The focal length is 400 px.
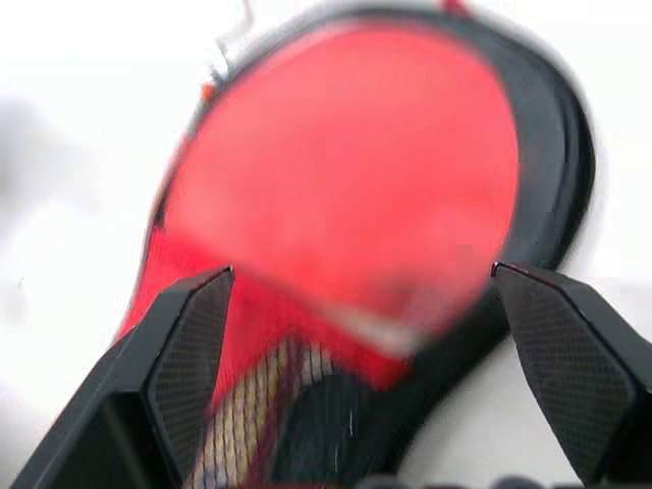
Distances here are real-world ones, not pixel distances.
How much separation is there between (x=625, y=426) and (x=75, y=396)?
3.21 inches

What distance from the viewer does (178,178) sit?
0.627 ft

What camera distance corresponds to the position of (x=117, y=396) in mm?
56

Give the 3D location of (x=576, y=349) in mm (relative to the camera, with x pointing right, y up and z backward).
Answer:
(45, -19, -71)

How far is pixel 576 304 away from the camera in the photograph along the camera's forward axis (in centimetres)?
7.2

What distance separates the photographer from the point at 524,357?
8.9cm

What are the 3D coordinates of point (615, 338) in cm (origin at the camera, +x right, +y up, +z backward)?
(4.8, -1.5, -6.5)

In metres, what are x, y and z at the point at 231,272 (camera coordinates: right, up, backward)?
(-0.023, -0.007, -0.103)

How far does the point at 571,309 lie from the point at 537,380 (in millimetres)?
21

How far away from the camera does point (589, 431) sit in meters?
0.067

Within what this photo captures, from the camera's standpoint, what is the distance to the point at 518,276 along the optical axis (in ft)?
0.307

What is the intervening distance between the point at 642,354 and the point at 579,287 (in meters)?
0.018

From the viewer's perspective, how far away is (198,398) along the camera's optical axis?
7.5 centimetres

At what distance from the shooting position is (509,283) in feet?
0.321

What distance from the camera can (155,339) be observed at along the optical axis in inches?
2.54

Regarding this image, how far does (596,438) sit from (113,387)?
0.076 meters
